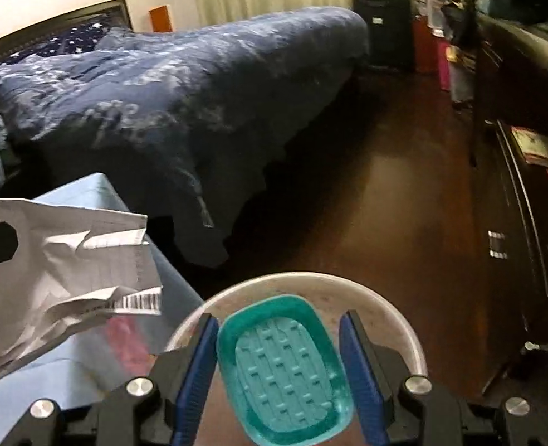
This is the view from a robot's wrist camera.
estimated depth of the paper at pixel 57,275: 0.133 meters
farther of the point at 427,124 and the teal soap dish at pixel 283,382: The point at 427,124
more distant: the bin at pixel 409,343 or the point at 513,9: The point at 513,9
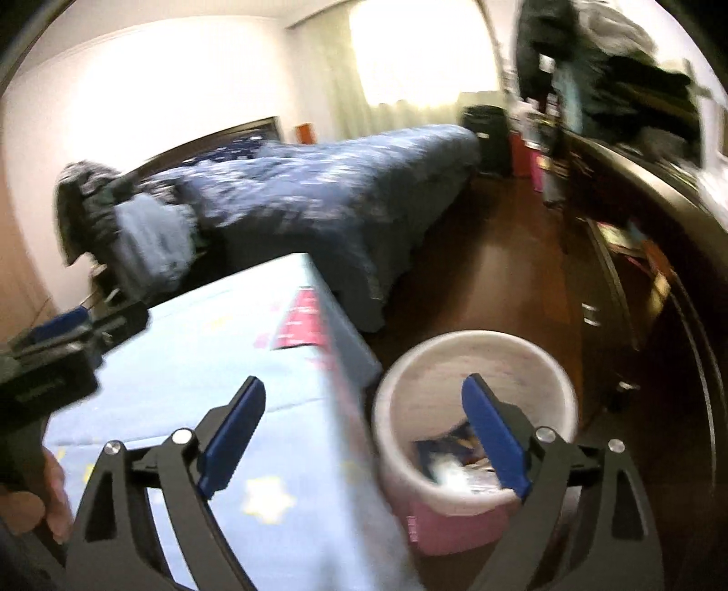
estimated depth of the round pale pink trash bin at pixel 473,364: 0.366 meters
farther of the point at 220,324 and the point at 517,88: The point at 517,88
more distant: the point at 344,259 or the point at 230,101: The point at 230,101
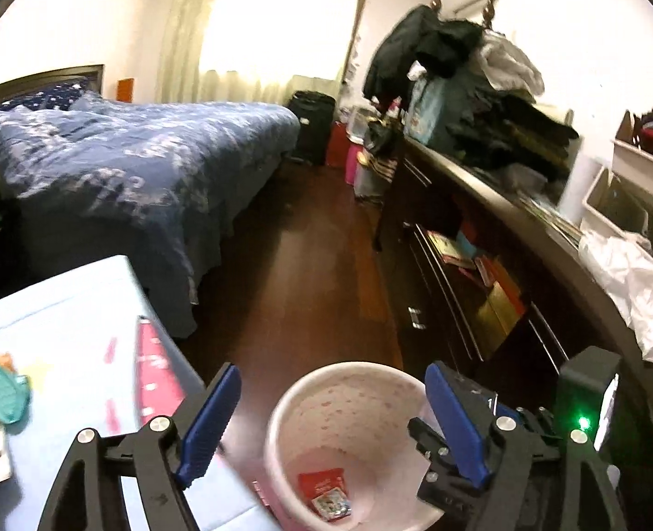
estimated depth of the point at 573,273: 0.282 meters
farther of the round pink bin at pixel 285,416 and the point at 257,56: The point at 257,56
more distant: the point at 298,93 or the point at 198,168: The point at 298,93
